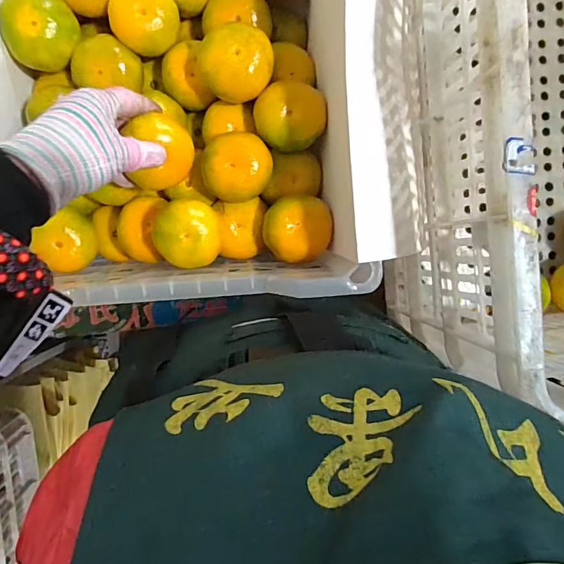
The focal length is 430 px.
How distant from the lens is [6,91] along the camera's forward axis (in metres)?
0.42

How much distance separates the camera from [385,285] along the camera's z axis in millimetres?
589

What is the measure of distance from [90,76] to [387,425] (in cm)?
42.0

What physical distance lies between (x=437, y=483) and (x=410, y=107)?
13.91 inches

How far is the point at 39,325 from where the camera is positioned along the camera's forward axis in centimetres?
30.3

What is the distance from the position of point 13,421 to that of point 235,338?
50.9cm

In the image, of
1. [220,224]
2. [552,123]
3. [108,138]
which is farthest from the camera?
[552,123]

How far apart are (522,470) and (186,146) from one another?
1.138ft

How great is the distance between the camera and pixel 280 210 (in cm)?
41.4

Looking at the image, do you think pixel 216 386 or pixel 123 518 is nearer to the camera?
pixel 123 518

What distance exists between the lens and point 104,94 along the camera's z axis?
32.6 centimetres

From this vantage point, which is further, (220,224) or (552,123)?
(552,123)

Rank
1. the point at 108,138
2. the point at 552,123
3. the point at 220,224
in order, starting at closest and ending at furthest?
the point at 108,138 < the point at 220,224 < the point at 552,123

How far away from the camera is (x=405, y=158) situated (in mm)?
385

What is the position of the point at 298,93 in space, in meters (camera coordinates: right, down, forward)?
(0.016, -0.174, 0.401)

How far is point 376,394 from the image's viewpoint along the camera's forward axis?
0.624ft

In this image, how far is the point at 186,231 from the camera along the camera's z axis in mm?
397

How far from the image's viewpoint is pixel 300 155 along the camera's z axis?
1.471 feet

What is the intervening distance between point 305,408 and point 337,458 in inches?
0.98

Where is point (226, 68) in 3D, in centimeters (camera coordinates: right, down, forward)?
(-5.0, -19.2, 39.2)

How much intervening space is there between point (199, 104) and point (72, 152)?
19.4cm

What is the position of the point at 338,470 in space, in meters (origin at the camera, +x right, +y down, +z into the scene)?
(0.022, 0.072, 0.166)

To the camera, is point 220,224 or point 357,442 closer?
point 357,442
